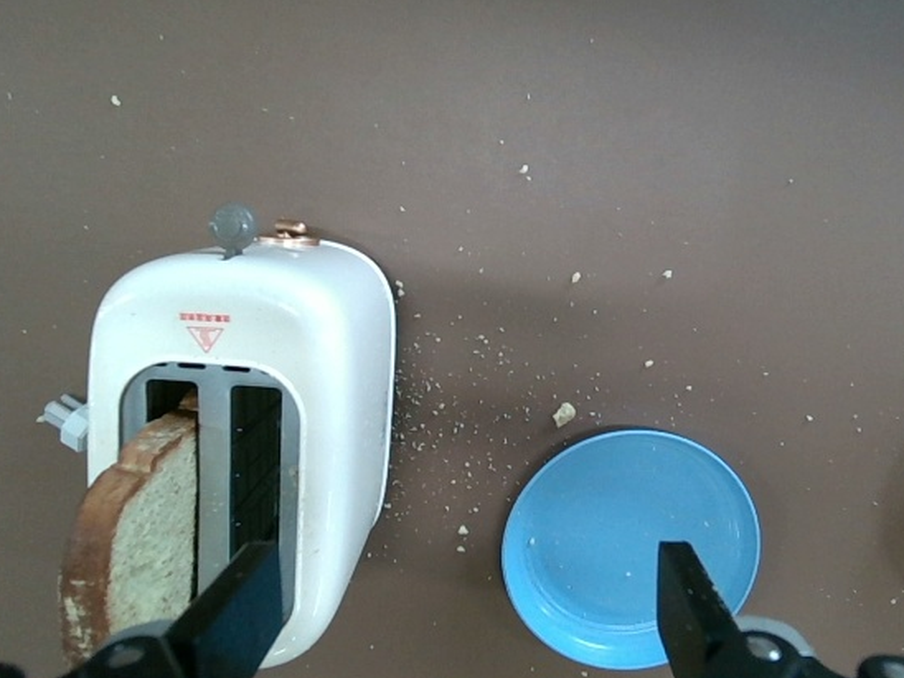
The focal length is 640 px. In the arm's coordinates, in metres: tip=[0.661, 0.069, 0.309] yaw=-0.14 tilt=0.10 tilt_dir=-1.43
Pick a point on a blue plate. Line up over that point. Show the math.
Blue plate: at (589, 522)
Spot straight below the gripper: (486, 319)
Error right in the picture ≈ 0.077 m
Error up in the picture ≈ -0.162 m
Picture right, in the arm's axes = (cos(yaw), sin(yaw)) = (cos(-0.14), sin(-0.14)) = (0.990, -0.140)
Picture up, in the arm's axes = (-sin(yaw), cos(yaw)) = (0.140, 0.990)
Move = error right * picture right + error up * picture up = 0.077 * (0.990, -0.140) + (-0.162) * (0.140, 0.990) = (0.054, -0.171) m
Goal = tip + move = (0.661, 0.069) + (0.054, -0.171) = (0.715, -0.102) m
Distance to move = sqrt(0.054^2 + (-0.171)^2) = 0.179 m
Lined up to begin with (within 0.02 m)? 0.179 >= 0.02, so no
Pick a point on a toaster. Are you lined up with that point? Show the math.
Toaster: at (273, 324)
Spot straight below the gripper: (486, 319)
Error right in the picture ≈ -0.101 m
Error up in the picture ≈ 0.031 m
Picture right, in the arm's axes = (cos(yaw), sin(yaw)) = (cos(-0.14), sin(-0.14)) = (0.990, -0.140)
Picture up, in the arm's axes = (-sin(yaw), cos(yaw)) = (0.140, 0.990)
Move = error right * picture right + error up * picture up = -0.101 * (0.990, -0.140) + 0.031 * (0.140, 0.990) = (-0.096, 0.045) m
Goal = tip + move = (0.661, 0.069) + (-0.096, 0.045) = (0.565, 0.114) m
Distance to move = sqrt((-0.096)^2 + 0.045^2) = 0.106 m
Lined up (within 0.02 m)? 0.106 >= 0.02, so no
